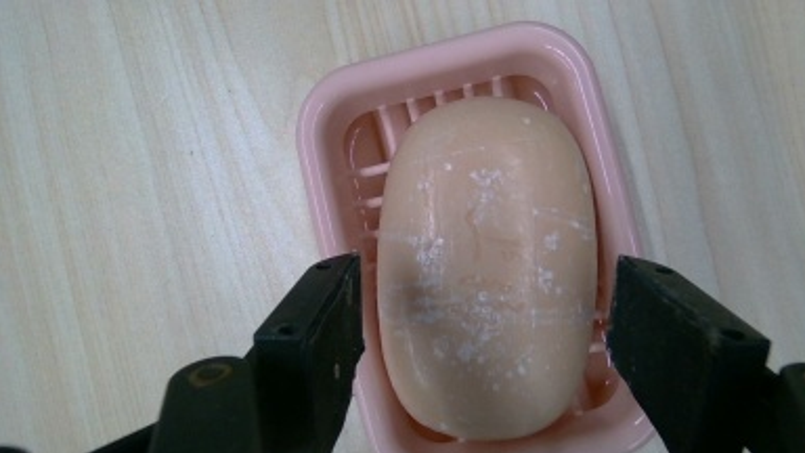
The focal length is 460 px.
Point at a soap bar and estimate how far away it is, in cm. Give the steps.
Pixel: (487, 233)
Edge pixels: (487, 99), (487, 439)
Apparent size = 439 - 99 = 340 px
True size: about 8.9 cm
Distance from the camera = focal length * true size / apparent size = 460 * 8.9 / 340 = 12.0 cm
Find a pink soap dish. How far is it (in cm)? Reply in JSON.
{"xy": [520, 61], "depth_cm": 12.7}
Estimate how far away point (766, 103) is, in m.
0.153
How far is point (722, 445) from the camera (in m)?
0.069
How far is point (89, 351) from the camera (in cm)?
16.4
